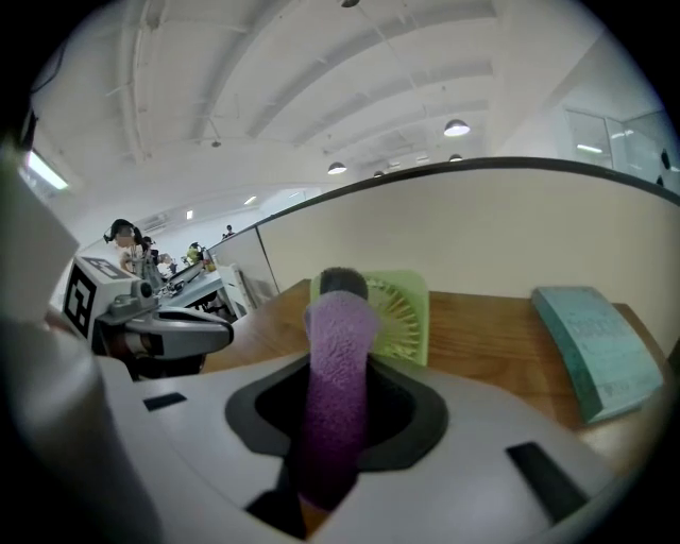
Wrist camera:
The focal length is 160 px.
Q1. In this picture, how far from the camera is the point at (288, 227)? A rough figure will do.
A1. About 57 centimetres.

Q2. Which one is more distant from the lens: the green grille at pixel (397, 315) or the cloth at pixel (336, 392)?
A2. The green grille.

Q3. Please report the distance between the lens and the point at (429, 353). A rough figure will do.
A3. About 21 centimetres.

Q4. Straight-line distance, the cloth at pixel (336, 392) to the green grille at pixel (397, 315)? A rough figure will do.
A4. About 10 centimetres.

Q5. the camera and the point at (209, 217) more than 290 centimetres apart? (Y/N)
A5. Y.

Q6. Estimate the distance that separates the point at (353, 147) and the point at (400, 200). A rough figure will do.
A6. About 547 centimetres.

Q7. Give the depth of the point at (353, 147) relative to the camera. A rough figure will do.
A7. About 426 centimetres.

